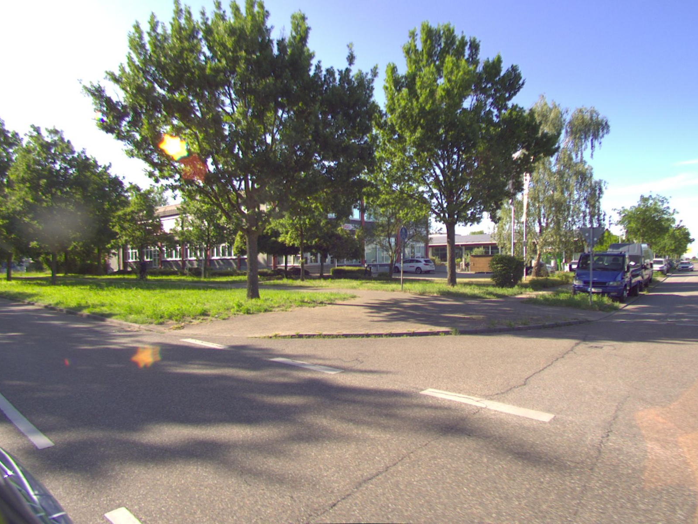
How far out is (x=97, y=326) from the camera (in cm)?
1210

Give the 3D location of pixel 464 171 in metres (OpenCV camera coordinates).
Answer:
(4.83, -3.65, 17.88)

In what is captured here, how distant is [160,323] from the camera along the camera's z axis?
38.0 feet

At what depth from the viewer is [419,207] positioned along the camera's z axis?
24330 millimetres

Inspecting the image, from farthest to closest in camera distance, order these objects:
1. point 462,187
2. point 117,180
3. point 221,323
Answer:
point 117,180 → point 462,187 → point 221,323

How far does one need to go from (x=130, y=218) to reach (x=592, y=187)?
1568 inches

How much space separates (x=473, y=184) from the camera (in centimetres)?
1934

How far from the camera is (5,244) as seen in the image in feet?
127

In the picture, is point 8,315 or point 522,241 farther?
point 522,241

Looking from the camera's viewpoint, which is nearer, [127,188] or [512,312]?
[512,312]

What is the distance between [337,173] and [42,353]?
29.0 feet

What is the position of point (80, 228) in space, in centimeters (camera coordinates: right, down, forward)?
(-1805, -220, 3013)

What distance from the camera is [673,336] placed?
8889mm

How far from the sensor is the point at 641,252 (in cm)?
2411

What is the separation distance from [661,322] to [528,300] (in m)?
5.03

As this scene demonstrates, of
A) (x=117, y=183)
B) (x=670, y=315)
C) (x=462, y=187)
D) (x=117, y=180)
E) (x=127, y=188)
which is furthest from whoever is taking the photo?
(x=117, y=180)

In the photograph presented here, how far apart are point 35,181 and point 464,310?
96.9 ft

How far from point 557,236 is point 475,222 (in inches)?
431

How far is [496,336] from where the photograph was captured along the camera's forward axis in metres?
9.35

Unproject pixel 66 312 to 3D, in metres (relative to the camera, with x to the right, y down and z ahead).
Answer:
(-9.79, 1.70, 15.54)

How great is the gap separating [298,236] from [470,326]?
20.8m

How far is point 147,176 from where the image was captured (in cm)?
1438

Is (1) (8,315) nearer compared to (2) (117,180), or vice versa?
(1) (8,315)
